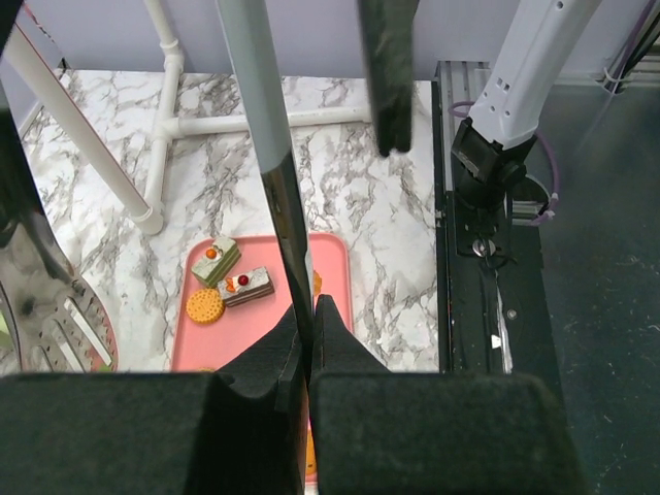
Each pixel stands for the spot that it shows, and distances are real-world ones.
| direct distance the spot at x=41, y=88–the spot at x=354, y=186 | 0.396 m |
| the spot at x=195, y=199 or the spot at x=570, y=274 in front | the spot at x=570, y=274 |
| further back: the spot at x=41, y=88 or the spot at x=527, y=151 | the spot at x=527, y=151 |
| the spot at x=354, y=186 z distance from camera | 0.621 m |
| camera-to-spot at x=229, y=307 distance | 0.525 m |
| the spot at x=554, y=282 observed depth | 0.529 m |
